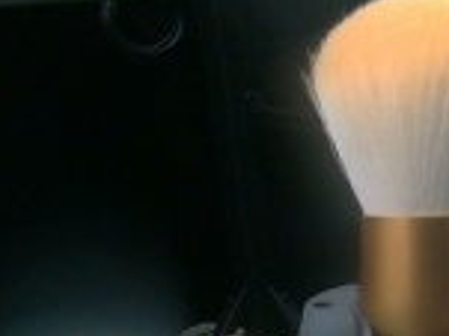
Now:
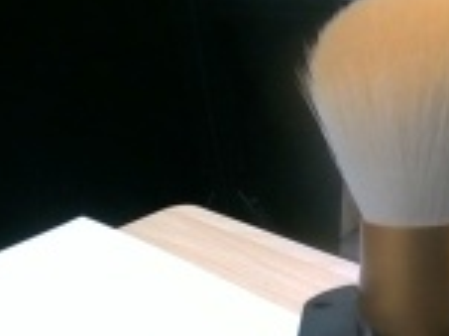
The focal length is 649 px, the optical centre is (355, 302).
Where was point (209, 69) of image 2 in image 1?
[245, 173]
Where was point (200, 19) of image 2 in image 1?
[238, 128]
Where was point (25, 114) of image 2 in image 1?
[73, 218]
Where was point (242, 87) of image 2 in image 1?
[275, 190]
